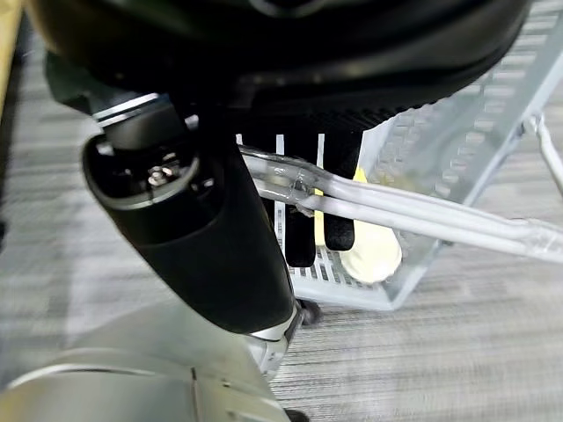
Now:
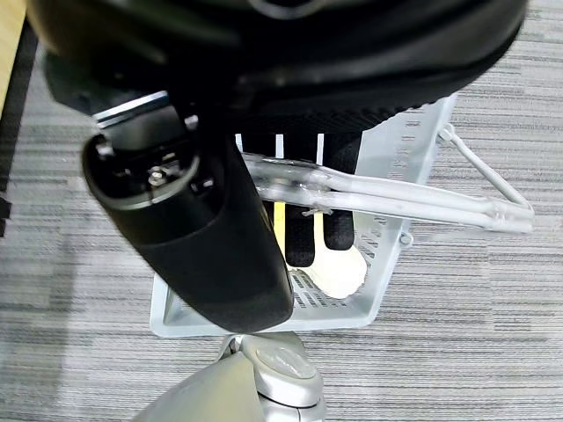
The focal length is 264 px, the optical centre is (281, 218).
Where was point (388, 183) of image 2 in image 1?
moved
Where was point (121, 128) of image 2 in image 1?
on the gripper
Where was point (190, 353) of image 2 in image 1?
hidden
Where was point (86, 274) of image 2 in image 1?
[81, 280]
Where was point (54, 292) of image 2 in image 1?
[52, 298]
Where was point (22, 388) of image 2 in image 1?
hidden
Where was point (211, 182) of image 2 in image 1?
on the gripper
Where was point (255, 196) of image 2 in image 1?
on the gripper
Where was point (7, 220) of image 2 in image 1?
[5, 236]
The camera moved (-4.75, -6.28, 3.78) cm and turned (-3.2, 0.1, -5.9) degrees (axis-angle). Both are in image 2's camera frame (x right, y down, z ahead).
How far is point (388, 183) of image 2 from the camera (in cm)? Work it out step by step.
Match in image 1: it moved, so can't triangulate
Depth by eye ≈ 10.9 cm
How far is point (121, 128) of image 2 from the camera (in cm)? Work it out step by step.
Match in image 1: it moves with the camera, so can't triangulate
Depth by eye ≈ 5.2 cm
